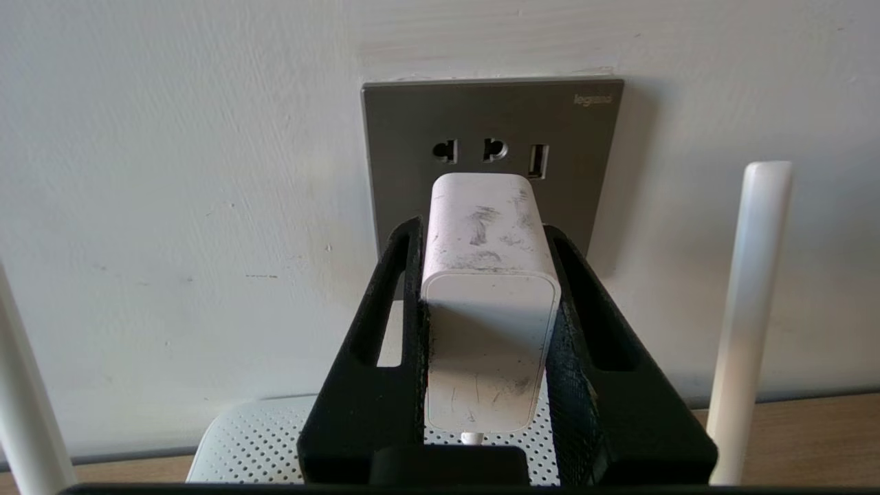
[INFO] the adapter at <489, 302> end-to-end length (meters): 0.069
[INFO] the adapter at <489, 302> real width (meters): 0.028
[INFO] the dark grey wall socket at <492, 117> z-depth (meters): 0.152
